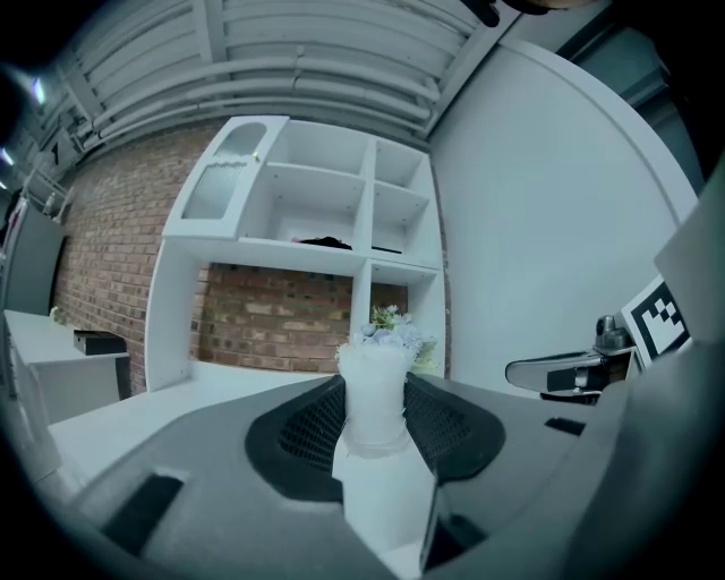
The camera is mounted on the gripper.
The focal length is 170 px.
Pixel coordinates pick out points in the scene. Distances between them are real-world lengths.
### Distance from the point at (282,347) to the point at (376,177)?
It's about 1.005 m.

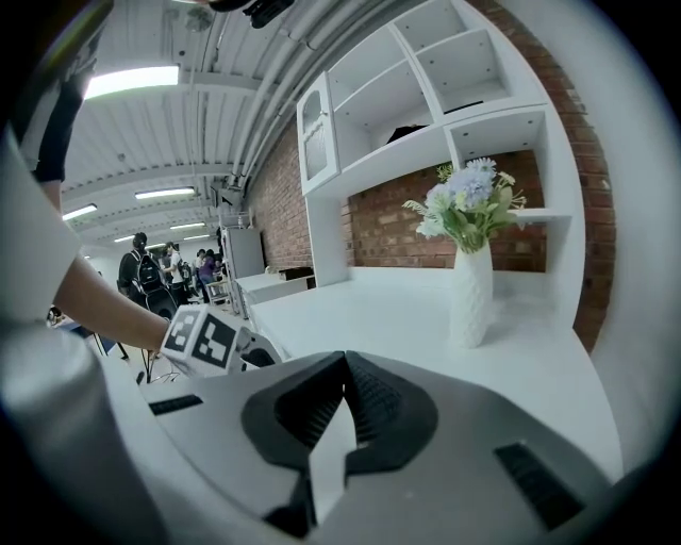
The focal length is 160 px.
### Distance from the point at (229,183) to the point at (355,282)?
It's about 3.311 m.

